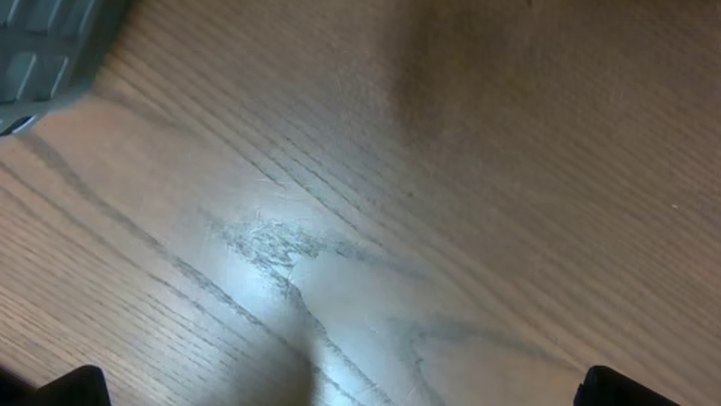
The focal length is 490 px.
- depth from camera for the point at (642,181)
(in mm) Digits only.
= 247
- I'd like the distance from the camera to the point at (506,45). (in mm) Digits only.
= 241
- What is the distance between the camera and the point at (532,26) (mm)? Digits only.
= 238
- Tell me how far into the scene the point at (575,23) sits, measured from the camera. (in mm) Digits only.
= 237
- What's the distance from my viewpoint to the point at (657,60) (mm)? Digits only.
= 238
